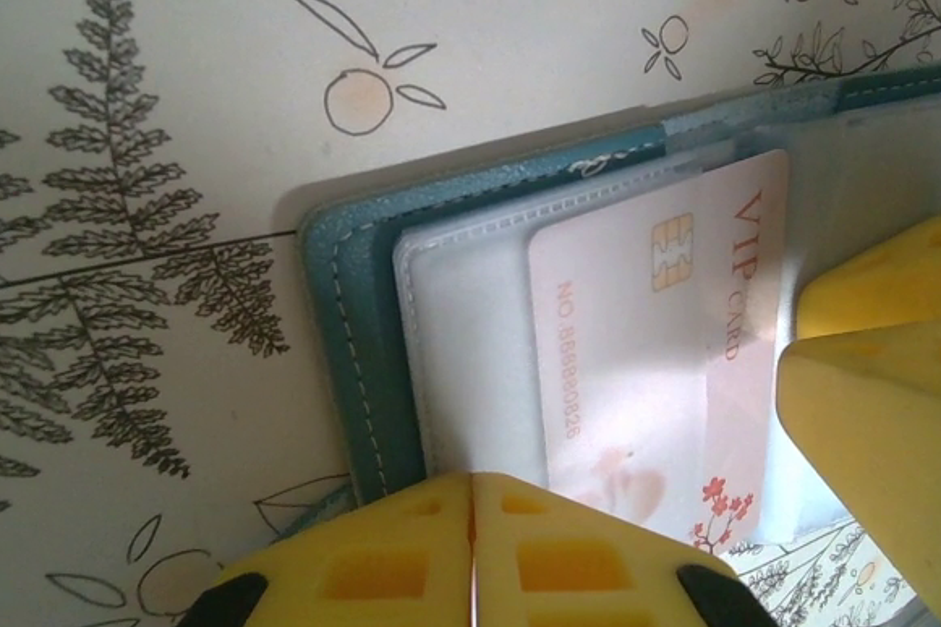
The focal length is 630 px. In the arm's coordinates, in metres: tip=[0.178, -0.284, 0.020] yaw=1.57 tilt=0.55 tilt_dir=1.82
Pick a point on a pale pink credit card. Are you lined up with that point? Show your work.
Pale pink credit card: pixel (656, 285)
Going straight down, the gripper lands at: (444, 472)
Gap right in the image: about 0.035 m
Gap up in the image: about 0.028 m
Image right, in the arm's axes = (cos(yaw), sin(yaw)) = (cos(1.57), sin(1.57)) = (0.001, 1.000)
Image up, in the arm's axes = (-sin(yaw), cos(yaw)) = (-1.000, 0.001)
Move = gap right * image right + gap up * image up = 0.035 * (0.001, 1.000) + 0.028 * (-1.000, 0.001) = (-0.028, 0.035) m
New position = tip + move = (0.178, -0.284) + (-0.028, 0.035) = (0.150, -0.249) m
Distance to move = sqrt((-0.028)^2 + 0.035^2) = 0.045 m
Lined up (within 0.02 m)? 0.045 >= 0.02, so no
